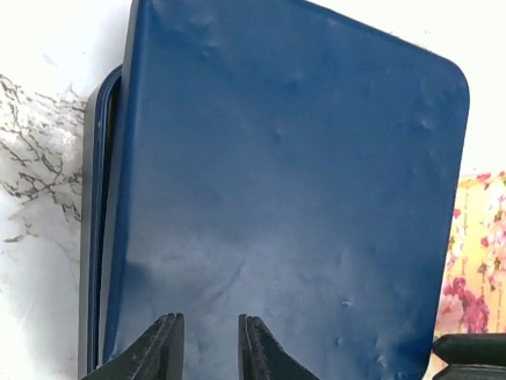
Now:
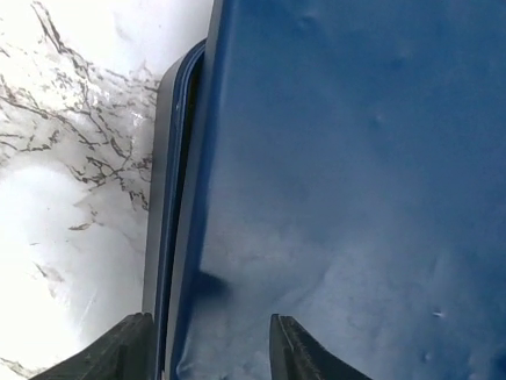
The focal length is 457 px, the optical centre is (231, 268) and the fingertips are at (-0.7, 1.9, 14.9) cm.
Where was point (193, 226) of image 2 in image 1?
[118, 229]
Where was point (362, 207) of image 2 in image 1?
[270, 210]
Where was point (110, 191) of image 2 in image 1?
[43, 204]
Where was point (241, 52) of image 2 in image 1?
[154, 77]
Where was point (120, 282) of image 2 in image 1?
[56, 290]
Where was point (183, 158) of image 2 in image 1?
[107, 169]
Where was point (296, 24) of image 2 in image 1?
[200, 53]
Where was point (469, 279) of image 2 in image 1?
[371, 271]
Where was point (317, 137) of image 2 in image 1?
[225, 150]
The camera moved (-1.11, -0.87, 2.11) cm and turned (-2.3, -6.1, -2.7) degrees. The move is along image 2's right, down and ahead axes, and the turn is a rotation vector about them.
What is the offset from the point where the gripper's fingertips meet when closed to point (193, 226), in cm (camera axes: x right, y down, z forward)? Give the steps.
Match in image 1: (118, 229)
Lens distortion: small
Without the rotation = (118, 229) rotated by (2.3, 6.1, 2.7) degrees = (170, 207)
Parallax in x = 170 - 193 = -23 px
Pixels from centre = 170 - 231 = -61 px
Depth = (focal length * move right - pixels from centre * move ahead) / parallax = (457 * (-1.11) - (-61) * 2.11) / (-23) = (-507.27 - (-128.71)) / (-23) = -378.56 / (-23) = 16.5 cm
Right of the camera = (x - centre x) * depth / focal length = (193 - 231) * 16.5 / 457 = -1.4 cm
Down from the camera = (y - centre y) * depth / focal length = (226 - 268) * 16.5 / 457 = -1.5 cm
From the fingertips = (right, down, depth) - fingertips = (-1.4, -1.5, 16.5) - (-0.7, 1.9, 14.9) = (-0.7, -3.4, 1.6) cm
Between the fingers? no
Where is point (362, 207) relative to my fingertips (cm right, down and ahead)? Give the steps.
Match in image 1: (270, 210)
Lens distortion: small
Without the rotation = (270, 210) rotated by (2.3, 6.1, 2.7) degrees = (323, 193)
Parallax in x = 323 - 362 = -39 px
Pixels from centre = 323 - 231 = 92 px
Depth = (focal length * move right - pixels from centre * move ahead) / parallax = (457 * (-1.11) - 92 * 2.11) / (-39) = (-507.27 - 194.12) / (-39) = -701.39 / (-39) = 18.0 cm
Right of the camera = (x - centre x) * depth / focal length = (362 - 231) * 18.0 / 457 = 5.2 cm
Down from the camera = (y - centre y) * depth / focal length = (207 - 268) * 18.0 / 457 = -2.4 cm
From the fingertips = (right, down, depth) - fingertips = (5.2, -2.4, 18.0) - (-0.7, 1.9, 14.9) = (5.9, -4.3, 3.1) cm
Between the fingers? no
